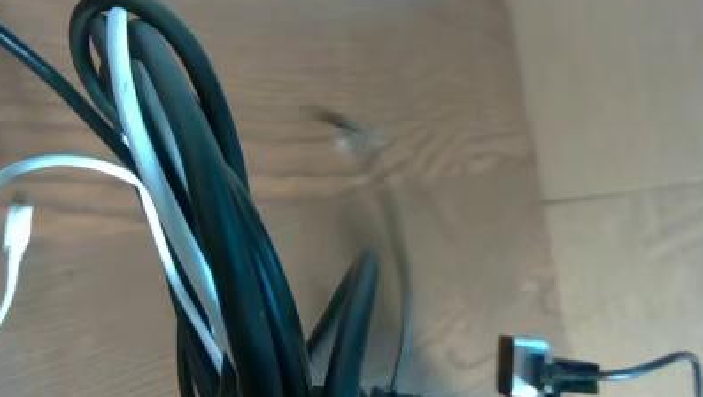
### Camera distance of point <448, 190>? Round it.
69 cm, roughly.

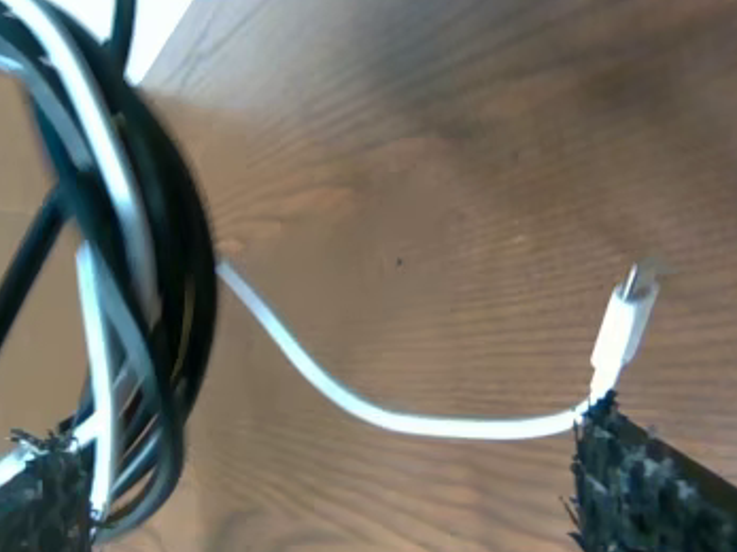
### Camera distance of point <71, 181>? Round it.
10 cm, roughly.

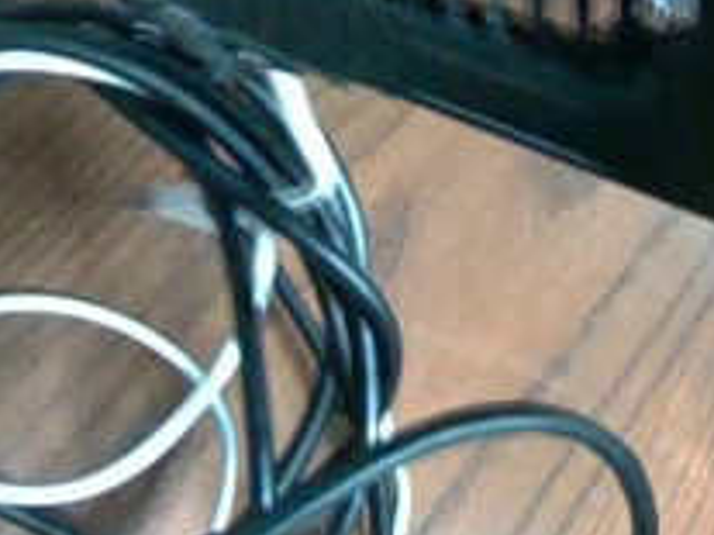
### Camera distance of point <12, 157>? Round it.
25 cm, roughly.

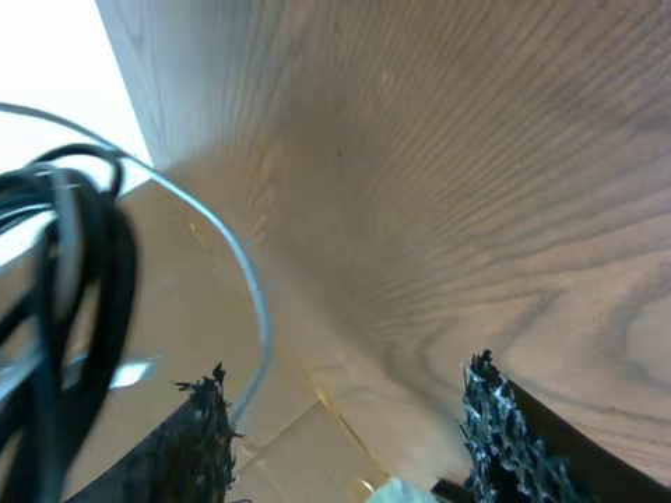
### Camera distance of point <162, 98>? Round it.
55 cm, roughly.

